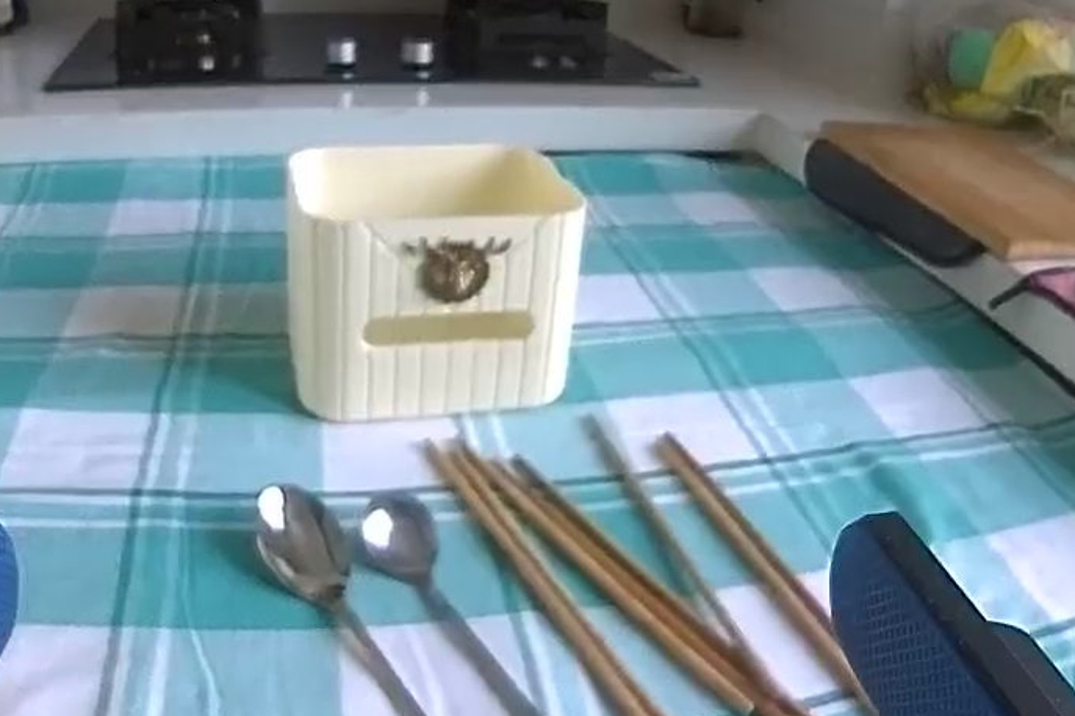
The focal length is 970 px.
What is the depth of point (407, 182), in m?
0.617
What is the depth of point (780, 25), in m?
1.340
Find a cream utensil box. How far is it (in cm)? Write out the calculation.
Position in the image: (432, 263)
Edges: (287, 285), (576, 278)
Apparent span = √((576 - 287)² + (285 - 278)²) = 289 px
Real span ≈ 15.9 cm
Depth = focal length × real span / apparent span = 970 × 15.9 / 289 = 53.4 cm
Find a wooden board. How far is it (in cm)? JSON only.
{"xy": [980, 179], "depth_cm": 76.4}
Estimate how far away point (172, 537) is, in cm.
43.9
